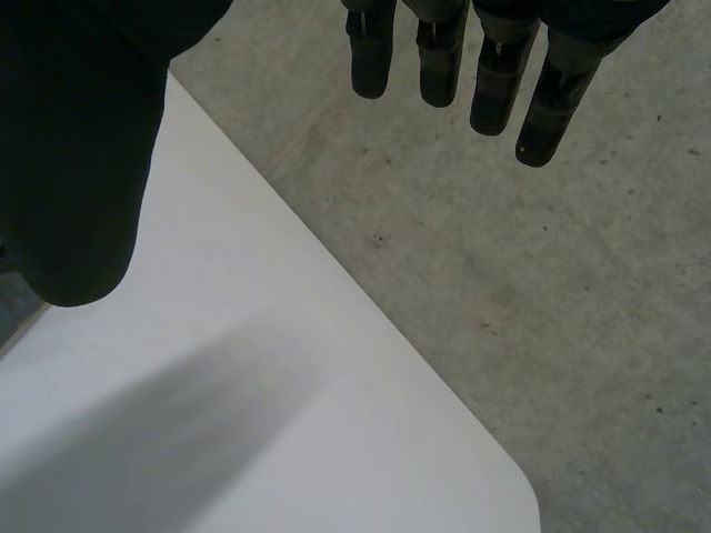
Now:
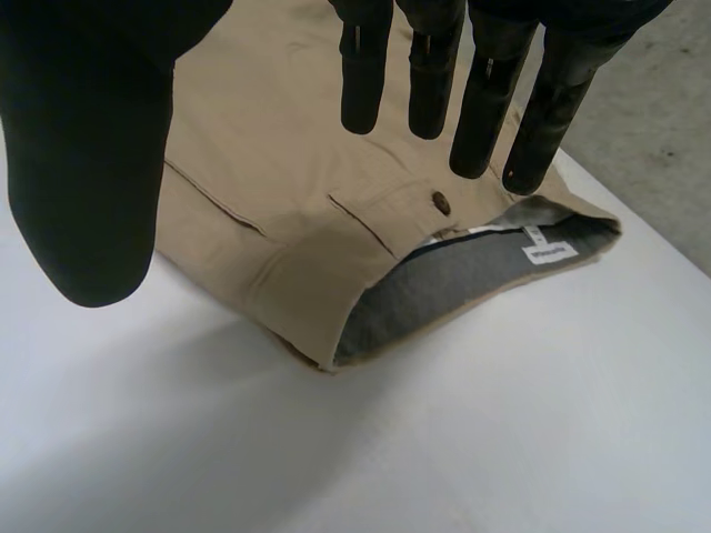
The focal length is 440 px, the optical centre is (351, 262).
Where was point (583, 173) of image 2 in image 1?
[318, 247]
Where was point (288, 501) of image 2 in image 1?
out of view
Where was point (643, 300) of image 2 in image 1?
[334, 372]
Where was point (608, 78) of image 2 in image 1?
[338, 169]
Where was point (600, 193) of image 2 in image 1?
[329, 266]
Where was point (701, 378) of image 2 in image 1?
[365, 439]
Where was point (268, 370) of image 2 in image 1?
out of view
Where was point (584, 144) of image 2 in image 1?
[321, 221]
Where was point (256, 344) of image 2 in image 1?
out of view
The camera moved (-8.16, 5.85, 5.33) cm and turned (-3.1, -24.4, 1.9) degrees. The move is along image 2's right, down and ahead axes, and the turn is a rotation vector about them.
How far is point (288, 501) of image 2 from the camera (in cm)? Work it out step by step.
Same point in image 1: out of view, so can't triangulate
Depth ≈ 14.9 cm
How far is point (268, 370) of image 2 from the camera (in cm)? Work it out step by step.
Same point in image 1: out of view, so can't triangulate
Depth ≈ 17.7 cm
